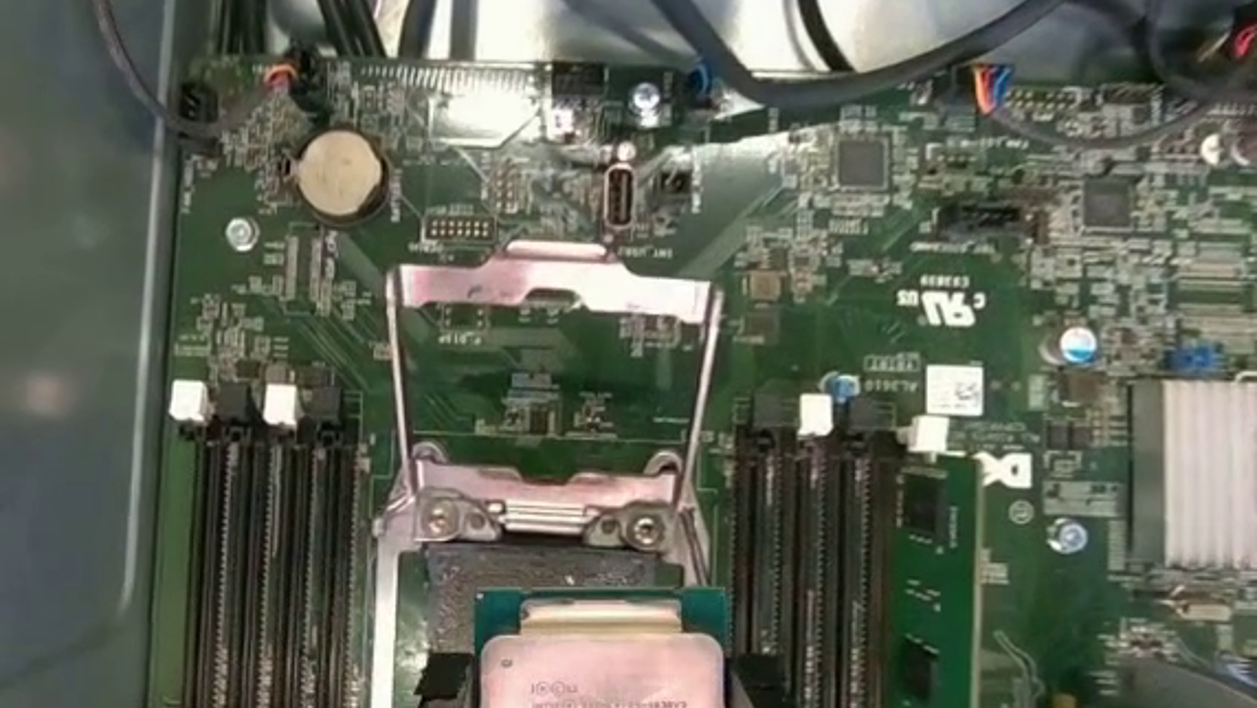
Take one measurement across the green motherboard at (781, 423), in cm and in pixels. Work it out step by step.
Real span ≈ 21.6 cm
Opposite edges: (179, 423), (1132, 423)
Span in the image = 1132 − 179 = 953 px
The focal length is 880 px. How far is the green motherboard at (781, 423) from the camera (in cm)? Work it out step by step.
Depth = focal length × real span / span in the image = 880 × 21.6 / 953 = 19.9 cm
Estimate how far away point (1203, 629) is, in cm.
19.7
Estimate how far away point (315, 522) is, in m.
0.200
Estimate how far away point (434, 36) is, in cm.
22.5
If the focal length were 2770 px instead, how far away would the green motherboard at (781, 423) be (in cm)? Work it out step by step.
Depth = focal length × real span / span in the image = 2770 × 21.6 / 953 = 62.8 cm
